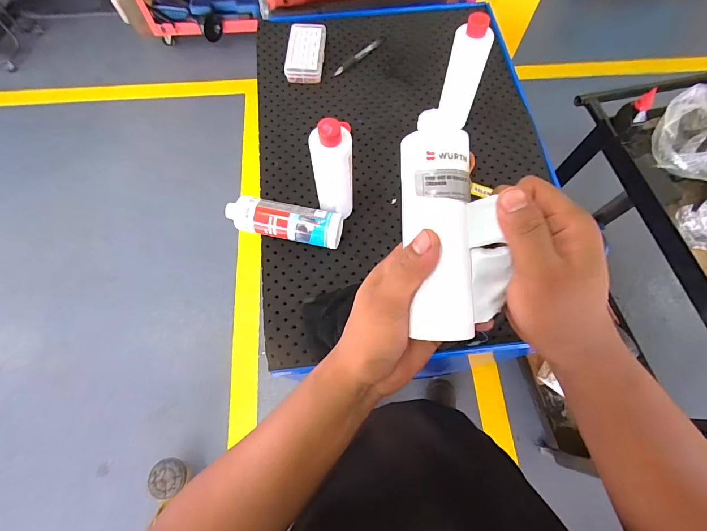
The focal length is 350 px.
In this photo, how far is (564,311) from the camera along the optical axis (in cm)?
21.9

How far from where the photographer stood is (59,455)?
1284 mm

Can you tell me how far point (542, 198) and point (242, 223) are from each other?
14.99 inches

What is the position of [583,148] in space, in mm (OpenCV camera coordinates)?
(553, -280, 828)

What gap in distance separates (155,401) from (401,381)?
55.23 inches

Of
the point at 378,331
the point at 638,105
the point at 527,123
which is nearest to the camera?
the point at 378,331

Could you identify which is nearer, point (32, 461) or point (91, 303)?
point (32, 461)

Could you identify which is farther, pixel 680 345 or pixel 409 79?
pixel 680 345

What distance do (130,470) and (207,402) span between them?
0.325 m

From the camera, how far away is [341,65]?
0.635m

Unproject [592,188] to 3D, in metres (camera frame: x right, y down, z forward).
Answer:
(0.861, -0.278, 1.244)

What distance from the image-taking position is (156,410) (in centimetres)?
133.2

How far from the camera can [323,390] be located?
10.28 inches

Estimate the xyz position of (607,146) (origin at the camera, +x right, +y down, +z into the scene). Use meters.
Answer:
(0.554, -0.259, 0.754)

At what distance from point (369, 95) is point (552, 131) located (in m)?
0.985

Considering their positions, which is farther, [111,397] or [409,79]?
[111,397]

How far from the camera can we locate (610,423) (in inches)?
9.44

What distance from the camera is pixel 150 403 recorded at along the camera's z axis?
4.373ft

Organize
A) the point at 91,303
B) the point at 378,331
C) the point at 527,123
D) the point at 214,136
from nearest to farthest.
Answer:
the point at 378,331, the point at 527,123, the point at 91,303, the point at 214,136

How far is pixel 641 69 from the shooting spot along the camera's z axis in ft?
3.474

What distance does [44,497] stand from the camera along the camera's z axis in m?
1.247

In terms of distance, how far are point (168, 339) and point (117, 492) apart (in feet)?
1.791

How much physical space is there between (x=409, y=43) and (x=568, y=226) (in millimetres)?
585
